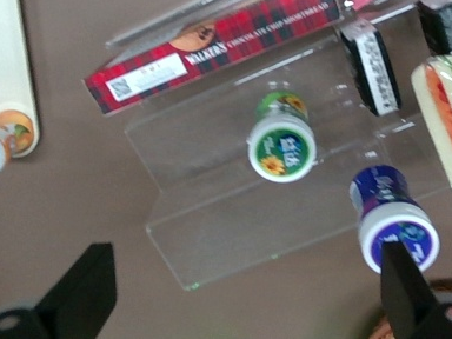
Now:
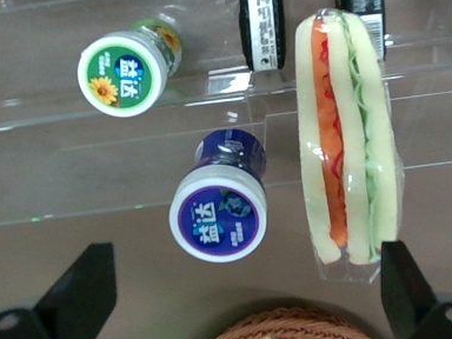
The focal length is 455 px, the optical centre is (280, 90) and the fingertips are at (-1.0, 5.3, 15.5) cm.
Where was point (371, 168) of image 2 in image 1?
out of view
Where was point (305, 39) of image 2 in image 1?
[422, 85]
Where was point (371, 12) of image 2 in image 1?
out of view
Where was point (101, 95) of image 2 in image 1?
[271, 170]
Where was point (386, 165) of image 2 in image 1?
out of view
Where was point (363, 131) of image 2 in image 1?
out of view
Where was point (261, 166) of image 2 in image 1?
[407, 190]
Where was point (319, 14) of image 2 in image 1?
[428, 63]
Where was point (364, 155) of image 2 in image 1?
out of view
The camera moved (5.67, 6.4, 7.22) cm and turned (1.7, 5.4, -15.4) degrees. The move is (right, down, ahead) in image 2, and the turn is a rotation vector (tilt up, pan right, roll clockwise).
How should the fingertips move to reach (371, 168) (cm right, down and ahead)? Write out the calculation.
Match in image 1: out of view, so can't triangulate
Estimated depth ~ 24.8 cm
Right of the camera = (x - centre x) * depth / focal length = (371 - 280) * 24.8 / 455 = 5.0 cm
Down from the camera = (y - centre y) * depth / focal length = (168 - 90) * 24.8 / 455 = 4.3 cm
Offset = (right, down, depth) - fingertips = (5.0, 4.3, 24.8) - (-1.0, 5.3, 15.5) = (6.0, -1.0, 9.3) cm
Would closing now pinch that exact spot? no
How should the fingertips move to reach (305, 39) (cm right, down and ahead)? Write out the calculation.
Match in image 1: (422, 85)
Lens distortion: small
With the camera's turn undone = (422, 85) rotated by (-1.7, -5.4, 15.4) degrees = (371, 130)
Disparity in y = 130 - 39 = 91 px
Pixels from centre = 130 - 90 = 40 px
Depth = (focal length * move down - pixels from centre * move ahead) / disparity = (455 * 6.4 - 40 * 7.22) / 91 = (2912 - 288.8) / 91 = 2623.2 / 91 = 28.8 cm
Right of the camera = (x - centre x) * depth / focal length = (305 - 280) * 28.8 / 455 = 1.6 cm
Down from the camera = (y - centre y) * depth / focal length = (39 - 90) * 28.8 / 455 = -3.2 cm
Offset = (right, down, depth) - fingertips = (1.6, -3.2, 28.8) - (-1.0, 5.3, 15.5) = (2.6, -8.5, 13.3) cm
Would closing now pinch that exact spot? no
